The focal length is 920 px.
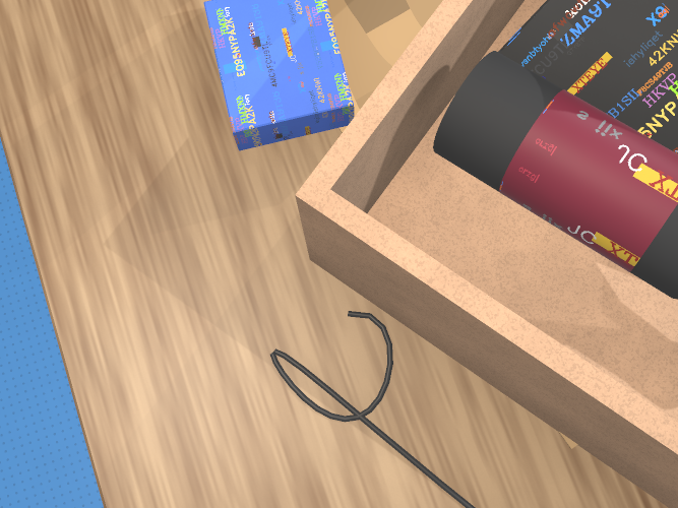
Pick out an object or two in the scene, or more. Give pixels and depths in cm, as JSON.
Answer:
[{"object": "box", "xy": [279, 68], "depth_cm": 54.4}]

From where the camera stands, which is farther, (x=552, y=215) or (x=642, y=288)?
(x=642, y=288)

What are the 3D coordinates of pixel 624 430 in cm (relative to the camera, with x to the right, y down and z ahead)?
(12.9, 7.9, 41.8)

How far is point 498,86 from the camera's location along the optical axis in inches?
17.65

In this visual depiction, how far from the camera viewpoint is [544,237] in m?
0.54

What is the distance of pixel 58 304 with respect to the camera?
1.784 ft

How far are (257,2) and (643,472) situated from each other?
0.34 meters

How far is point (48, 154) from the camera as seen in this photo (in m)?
0.57

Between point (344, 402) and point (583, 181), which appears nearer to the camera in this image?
point (583, 181)

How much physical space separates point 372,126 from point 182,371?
0.19 meters

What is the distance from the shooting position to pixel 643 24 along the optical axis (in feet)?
1.52

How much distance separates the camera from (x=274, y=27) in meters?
0.55

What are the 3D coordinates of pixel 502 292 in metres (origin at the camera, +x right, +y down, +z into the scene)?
(0.094, 0.022, 0.535)

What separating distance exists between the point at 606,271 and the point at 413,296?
0.14 m

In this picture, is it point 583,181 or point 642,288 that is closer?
point 583,181

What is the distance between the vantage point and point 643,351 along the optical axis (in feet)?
1.72

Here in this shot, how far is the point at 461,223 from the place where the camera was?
54.7cm

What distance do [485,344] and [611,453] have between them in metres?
0.10
